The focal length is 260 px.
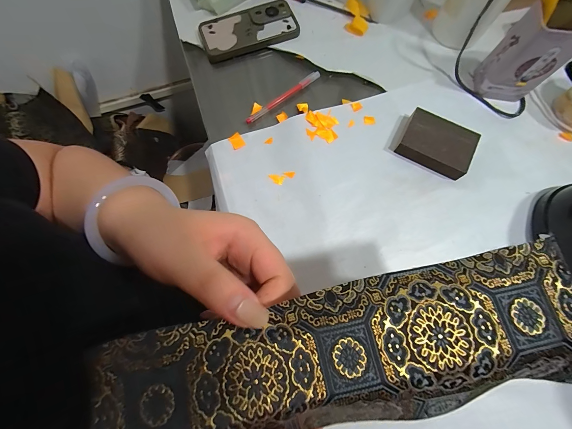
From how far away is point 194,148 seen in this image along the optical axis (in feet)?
2.982

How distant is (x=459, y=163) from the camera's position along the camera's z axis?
35.8 centimetres

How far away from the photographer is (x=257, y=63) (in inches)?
17.40

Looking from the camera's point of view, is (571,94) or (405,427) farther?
(571,94)

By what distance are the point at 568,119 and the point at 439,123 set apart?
200 millimetres

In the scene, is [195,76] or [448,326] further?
[195,76]

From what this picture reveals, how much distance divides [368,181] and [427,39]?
11.37 inches

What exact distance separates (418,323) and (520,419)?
31.6cm

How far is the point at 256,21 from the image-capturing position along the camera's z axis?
1.455 feet

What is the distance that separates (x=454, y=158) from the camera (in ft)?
1.179

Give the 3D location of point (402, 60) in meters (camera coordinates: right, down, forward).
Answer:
(0.195, -0.257, 0.430)

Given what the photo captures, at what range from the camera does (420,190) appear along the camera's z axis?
0.375 metres

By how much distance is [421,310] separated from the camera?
133 millimetres

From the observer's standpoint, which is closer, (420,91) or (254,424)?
(254,424)

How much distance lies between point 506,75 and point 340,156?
268 mm

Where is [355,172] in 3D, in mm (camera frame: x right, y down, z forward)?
(102, -61, 376)

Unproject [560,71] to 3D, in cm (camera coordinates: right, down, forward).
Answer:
(44.9, -23.4, 42.2)

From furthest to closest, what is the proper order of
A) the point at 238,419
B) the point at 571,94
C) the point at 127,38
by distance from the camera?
the point at 127,38, the point at 571,94, the point at 238,419

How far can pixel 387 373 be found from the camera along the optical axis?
12.5 centimetres

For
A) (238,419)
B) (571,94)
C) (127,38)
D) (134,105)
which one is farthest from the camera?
(134,105)

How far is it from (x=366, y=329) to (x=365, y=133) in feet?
1.095

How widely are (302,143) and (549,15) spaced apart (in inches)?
13.60

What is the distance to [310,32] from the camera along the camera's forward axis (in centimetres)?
45.4
